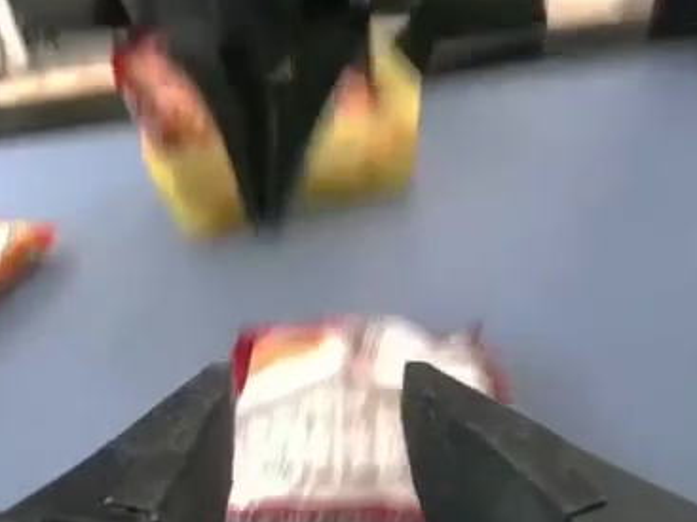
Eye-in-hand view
Prompt: How far is the packet @ (354,416) from the end of the gripper fingers? Measure in centimeters. Leave out the unit.
Response: 13

